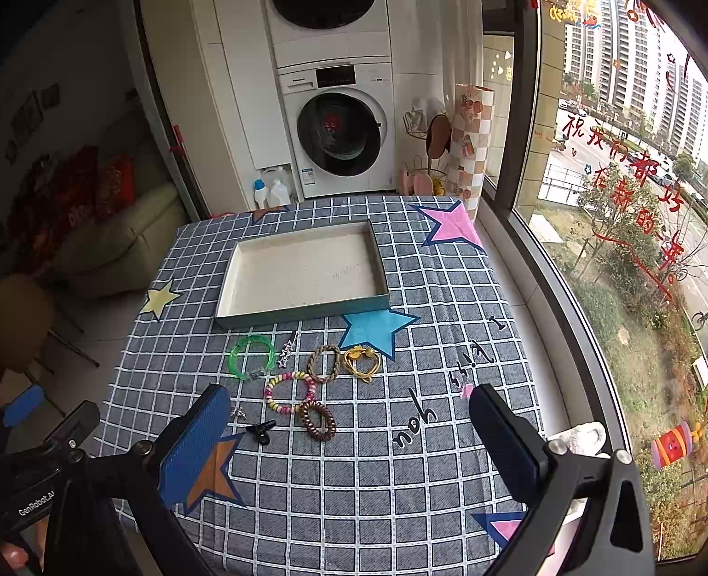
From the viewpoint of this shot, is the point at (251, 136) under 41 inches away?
no
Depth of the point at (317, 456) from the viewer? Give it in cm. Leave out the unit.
30.9
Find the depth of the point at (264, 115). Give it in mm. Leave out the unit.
1323
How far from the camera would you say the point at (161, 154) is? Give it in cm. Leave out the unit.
111.3
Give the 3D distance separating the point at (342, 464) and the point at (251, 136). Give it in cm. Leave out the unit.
167.3
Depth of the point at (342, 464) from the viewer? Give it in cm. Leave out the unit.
30.1
